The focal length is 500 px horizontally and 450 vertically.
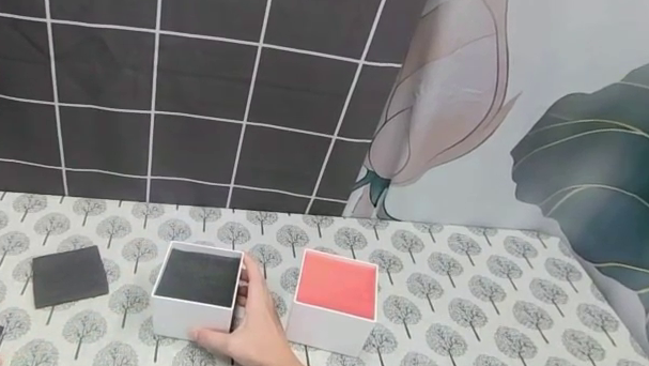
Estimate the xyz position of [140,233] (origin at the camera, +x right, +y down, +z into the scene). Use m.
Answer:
(-0.263, 0.082, 0.692)

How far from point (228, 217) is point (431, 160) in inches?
12.22

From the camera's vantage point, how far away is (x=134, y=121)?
650 millimetres

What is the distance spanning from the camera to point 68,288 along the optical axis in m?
0.593

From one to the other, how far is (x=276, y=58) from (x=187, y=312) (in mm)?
353

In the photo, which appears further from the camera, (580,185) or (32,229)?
(580,185)

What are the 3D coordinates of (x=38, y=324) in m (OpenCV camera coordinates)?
(-0.333, 0.185, 0.549)

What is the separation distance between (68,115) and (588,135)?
72.5cm

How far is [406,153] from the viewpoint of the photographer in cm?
73.8

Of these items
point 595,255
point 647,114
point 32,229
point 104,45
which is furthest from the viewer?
point 595,255

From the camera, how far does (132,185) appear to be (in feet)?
2.361

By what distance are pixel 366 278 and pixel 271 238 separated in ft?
0.601

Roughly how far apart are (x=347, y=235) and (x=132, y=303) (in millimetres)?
334

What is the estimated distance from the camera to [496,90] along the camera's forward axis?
27.10 inches

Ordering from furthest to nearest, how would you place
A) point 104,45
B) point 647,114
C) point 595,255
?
point 595,255 > point 647,114 > point 104,45

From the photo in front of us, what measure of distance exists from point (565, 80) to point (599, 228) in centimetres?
26.6

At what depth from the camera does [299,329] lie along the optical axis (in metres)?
0.608

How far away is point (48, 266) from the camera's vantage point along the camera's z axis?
60.8 centimetres

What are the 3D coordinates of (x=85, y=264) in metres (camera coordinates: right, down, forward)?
(-0.314, 0.122, 0.628)

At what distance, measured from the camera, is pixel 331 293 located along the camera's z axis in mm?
585

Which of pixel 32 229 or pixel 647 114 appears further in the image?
pixel 647 114

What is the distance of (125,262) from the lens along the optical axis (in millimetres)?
648
